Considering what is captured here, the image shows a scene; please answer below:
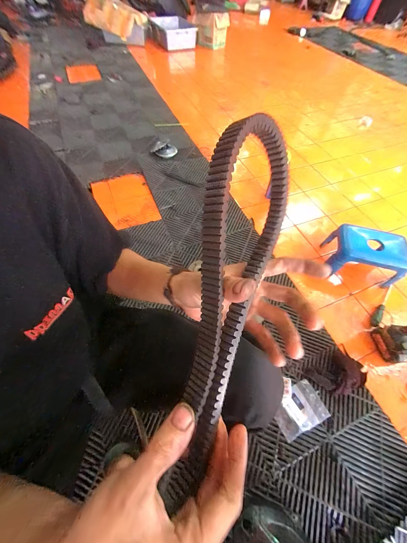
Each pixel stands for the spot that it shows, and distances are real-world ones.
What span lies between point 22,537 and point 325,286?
0.991 meters

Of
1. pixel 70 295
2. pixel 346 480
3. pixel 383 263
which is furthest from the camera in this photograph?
pixel 383 263

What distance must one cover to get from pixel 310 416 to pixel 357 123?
2079 millimetres

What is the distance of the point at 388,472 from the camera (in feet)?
1.847

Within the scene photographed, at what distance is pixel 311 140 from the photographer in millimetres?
1497

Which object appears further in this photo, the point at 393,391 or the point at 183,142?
the point at 183,142

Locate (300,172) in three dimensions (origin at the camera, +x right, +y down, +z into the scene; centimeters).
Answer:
(61.2, -62.1, 129.1)

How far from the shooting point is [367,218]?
3.576 ft

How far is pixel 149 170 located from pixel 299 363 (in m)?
1.210

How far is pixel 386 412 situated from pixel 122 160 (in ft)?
5.351

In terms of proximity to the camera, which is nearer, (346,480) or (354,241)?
(346,480)

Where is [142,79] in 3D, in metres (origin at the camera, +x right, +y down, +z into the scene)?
(-0.532, -1.663, 1.783)

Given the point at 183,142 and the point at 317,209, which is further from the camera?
the point at 183,142

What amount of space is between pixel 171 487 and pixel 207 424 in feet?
0.191

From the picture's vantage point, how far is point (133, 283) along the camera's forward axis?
13.04 inches

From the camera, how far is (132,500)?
0.441 feet

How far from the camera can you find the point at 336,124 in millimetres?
1639

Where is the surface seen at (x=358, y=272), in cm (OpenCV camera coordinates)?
(67.7, 0.2, 89.4)

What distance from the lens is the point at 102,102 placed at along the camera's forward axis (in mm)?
1636

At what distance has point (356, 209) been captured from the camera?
111.0cm

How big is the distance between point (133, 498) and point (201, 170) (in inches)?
52.60

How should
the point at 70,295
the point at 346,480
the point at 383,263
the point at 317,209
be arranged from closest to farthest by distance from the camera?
the point at 70,295
the point at 346,480
the point at 383,263
the point at 317,209

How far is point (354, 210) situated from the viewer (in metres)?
1.106
